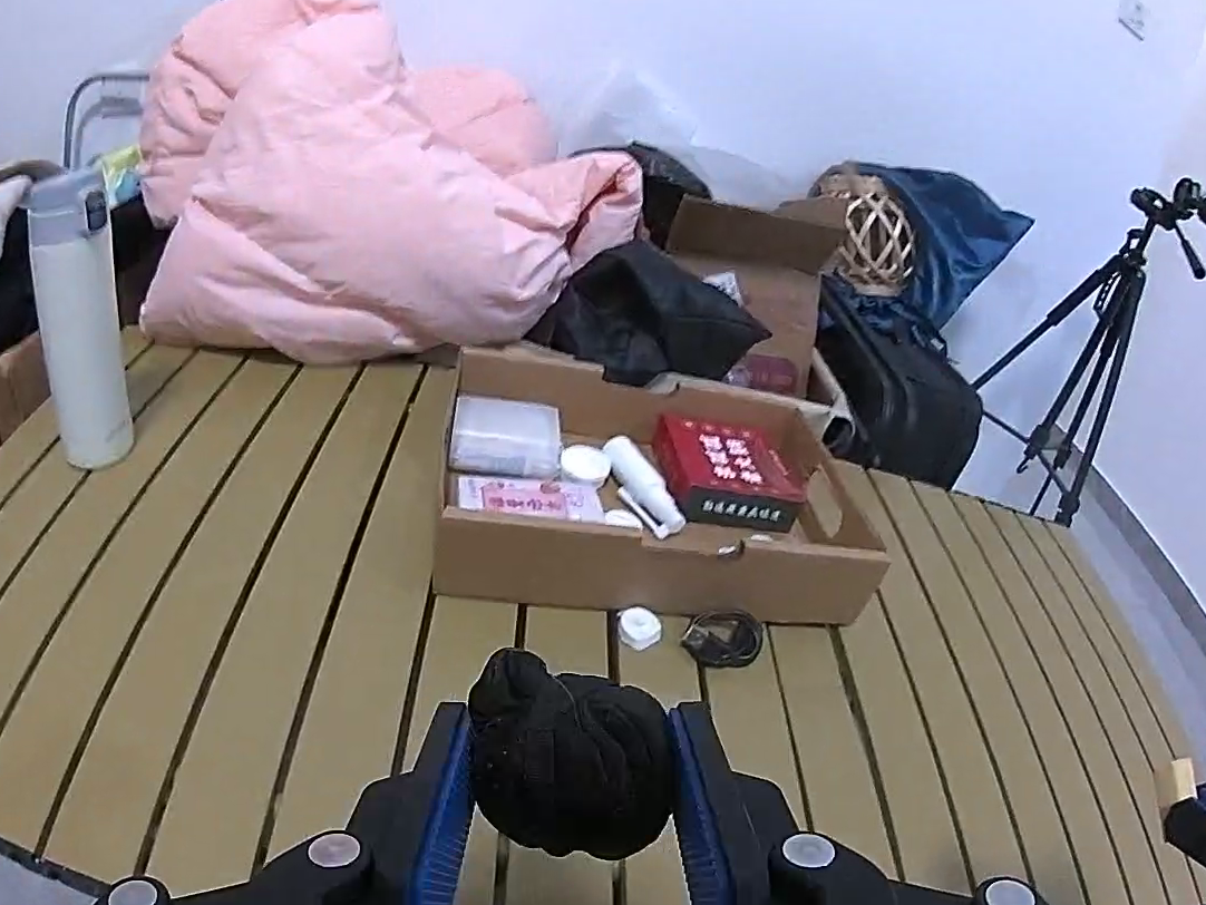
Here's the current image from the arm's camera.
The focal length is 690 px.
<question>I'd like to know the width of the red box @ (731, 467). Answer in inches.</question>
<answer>Just about 4.8 in.</answer>
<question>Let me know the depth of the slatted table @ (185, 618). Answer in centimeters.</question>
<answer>36.6 cm.</answer>
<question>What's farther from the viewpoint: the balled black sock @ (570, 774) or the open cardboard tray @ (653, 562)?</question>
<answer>I think the open cardboard tray.</answer>
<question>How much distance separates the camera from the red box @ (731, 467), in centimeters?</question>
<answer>Close to 54.8 cm.</answer>
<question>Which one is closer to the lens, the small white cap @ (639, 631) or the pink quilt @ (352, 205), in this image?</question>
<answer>Should be the small white cap.</answer>
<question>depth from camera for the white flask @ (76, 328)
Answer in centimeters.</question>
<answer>Its depth is about 36.2 cm.</answer>
